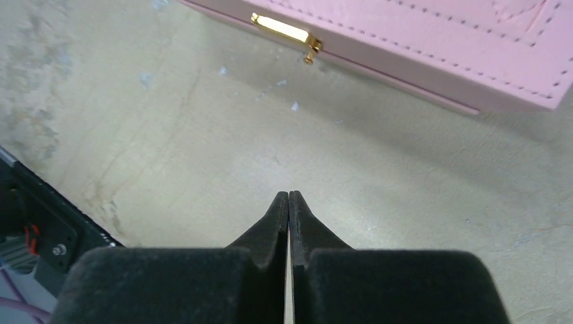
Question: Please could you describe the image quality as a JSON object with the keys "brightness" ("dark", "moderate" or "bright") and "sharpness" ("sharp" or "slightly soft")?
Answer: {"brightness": "moderate", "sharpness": "slightly soft"}

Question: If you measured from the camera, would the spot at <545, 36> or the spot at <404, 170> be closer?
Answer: spot at <545, 36>

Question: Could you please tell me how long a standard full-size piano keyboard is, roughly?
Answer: about 1.2 metres

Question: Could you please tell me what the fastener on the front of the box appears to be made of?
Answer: It appears to be made of shiny, gold-coloured metal.

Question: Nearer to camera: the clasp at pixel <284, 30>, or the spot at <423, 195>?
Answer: clasp at pixel <284, 30>

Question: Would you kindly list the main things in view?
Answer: pink stitched box, gold-coloured clasp, black gripper fingers, dark object at left, pale mottled surface

